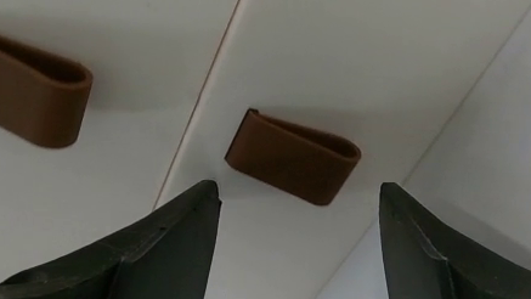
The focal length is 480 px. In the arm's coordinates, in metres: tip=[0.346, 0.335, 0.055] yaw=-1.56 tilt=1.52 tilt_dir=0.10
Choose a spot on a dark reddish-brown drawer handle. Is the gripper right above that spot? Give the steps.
Dark reddish-brown drawer handle: at (28, 90)
Spot straight below the gripper: (297, 191)
Offset right in the picture ~ 0.009 m, ignoring height (the point only appears left of the landing spot because of the viewpoint)
Offset up in the picture ~ 0.003 m
Picture right, in the arm's axes = (cos(yaw), sin(yaw)) = (cos(-1.56), sin(-1.56)) = (0.011, -1.000)
Picture up, in the arm's axes = (-sin(yaw), cos(yaw)) = (1.000, 0.011)
Move = offset right * picture right + offset up * picture up = 0.009 * (0.011, -1.000) + 0.003 * (1.000, 0.011) = (0.003, -0.009) m
New position = tip + move = (0.346, 0.335) + (0.003, -0.009) = (0.349, 0.326) m
Length of the move = sqrt(0.003**2 + (-0.009)**2) = 0.009 m
Lined up (within 0.02 m)? 0.009 < 0.02, so yes
